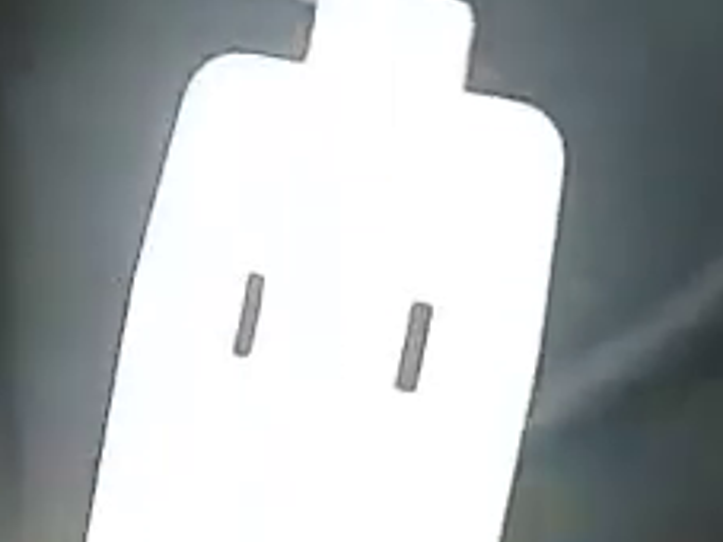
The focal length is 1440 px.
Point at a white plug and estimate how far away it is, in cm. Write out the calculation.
Position in the image: (342, 285)
Edges: (117, 378), (514, 457)
Span in pixels = sqrt((514 - 117)^2 + (457 - 378)^2) = 405 px
True span ≈ 3.1 cm
Distance from the camera = focal length * true span / span in pixels = 1440 * 3.1 / 405 = 11.0 cm
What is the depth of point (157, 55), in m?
0.216
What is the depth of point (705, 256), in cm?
20.3
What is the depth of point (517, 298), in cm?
11.1
